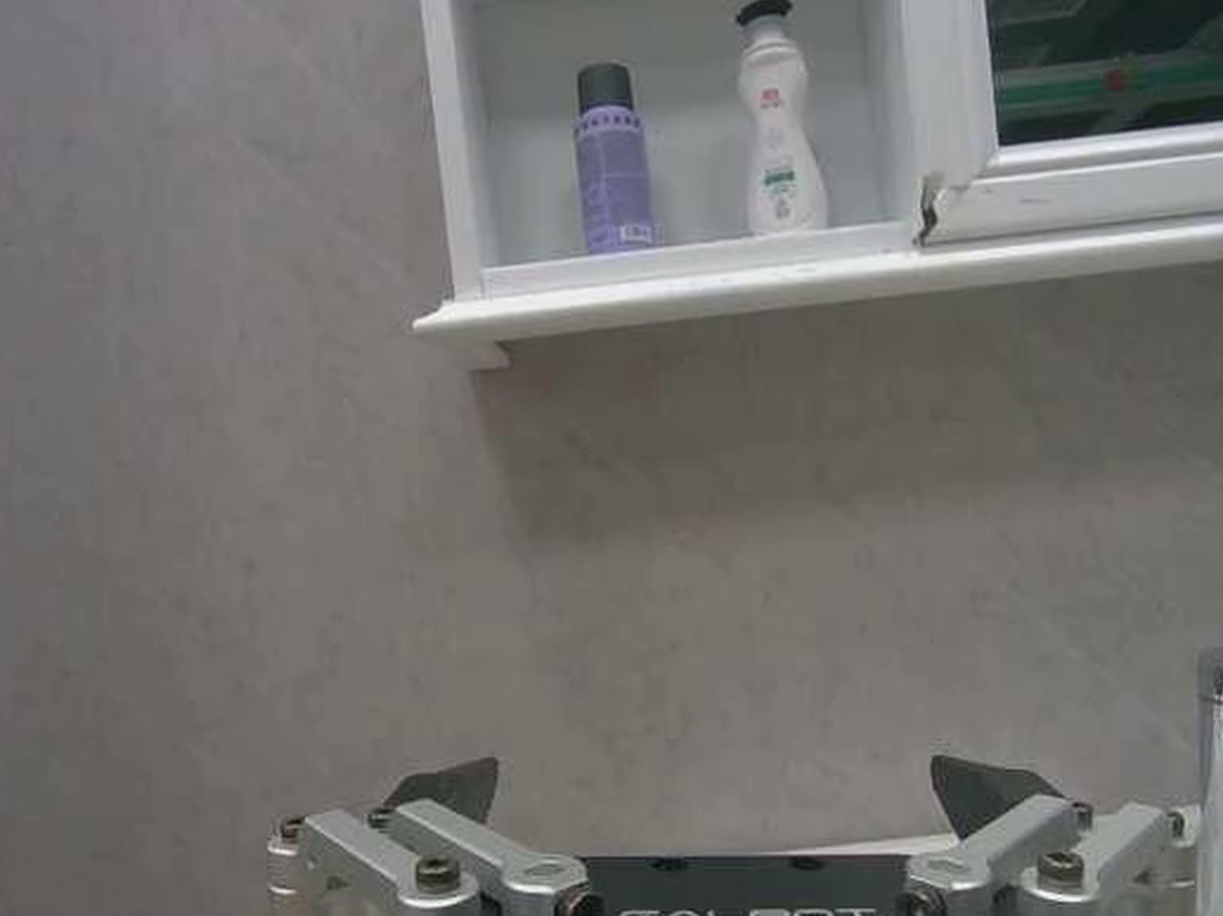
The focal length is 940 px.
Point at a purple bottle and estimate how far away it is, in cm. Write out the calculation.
Location: (609, 128)
Edge pixels: (598, 64), (622, 250)
Size in the image = sqrt((622 - 598)^2 + (250 - 64)^2) = 188 px
Real size: about 11.6 cm
Distance = focal length * real size / size in the image = 940 * 11.6 / 188 = 58.0 cm
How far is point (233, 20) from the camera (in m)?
0.644
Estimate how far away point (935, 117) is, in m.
0.529
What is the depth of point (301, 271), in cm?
65.5
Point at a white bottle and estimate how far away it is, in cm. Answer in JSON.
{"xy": [788, 195], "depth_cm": 56.3}
